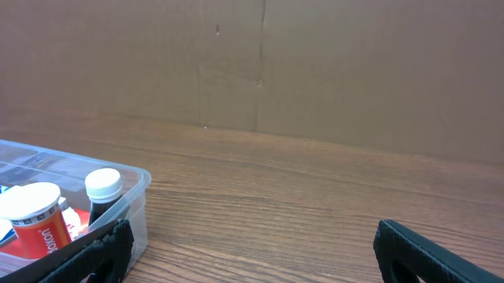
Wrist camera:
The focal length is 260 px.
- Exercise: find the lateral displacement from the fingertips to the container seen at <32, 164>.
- Left: 282 mm.
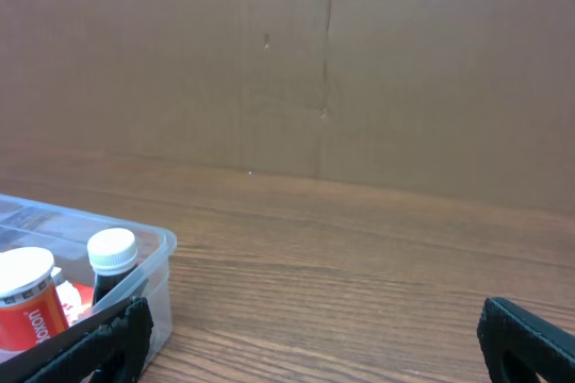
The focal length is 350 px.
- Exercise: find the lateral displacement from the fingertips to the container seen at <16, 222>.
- Left: 282 mm.
